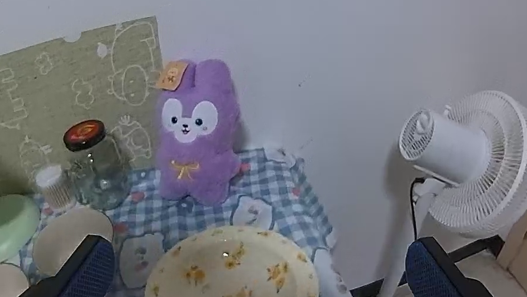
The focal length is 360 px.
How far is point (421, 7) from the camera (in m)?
0.61
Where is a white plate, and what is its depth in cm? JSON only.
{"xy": [67, 231], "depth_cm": 45.8}
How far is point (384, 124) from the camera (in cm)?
73.3
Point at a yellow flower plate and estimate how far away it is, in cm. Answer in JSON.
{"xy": [231, 294], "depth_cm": 42.0}
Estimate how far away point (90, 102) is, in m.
0.57
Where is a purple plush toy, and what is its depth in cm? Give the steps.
Location: (198, 161)
Opposite edges: (198, 62), (198, 202)
Apparent size = 202 - 62 = 140 px
True size ~ 21.5 cm
Distance from the camera = focal length * true size / apparent size = 360 * 21.5 / 140 = 55.3 cm
